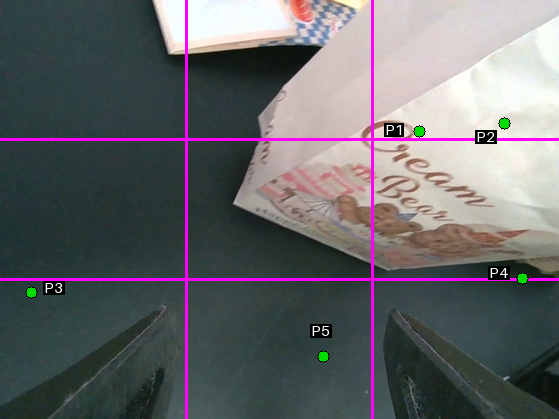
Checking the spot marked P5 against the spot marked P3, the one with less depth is the spot marked P3.
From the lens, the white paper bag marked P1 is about 167 mm away.
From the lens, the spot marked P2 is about 144 mm away.
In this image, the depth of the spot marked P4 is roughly 530 mm.
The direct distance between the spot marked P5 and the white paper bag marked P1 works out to 249 mm.
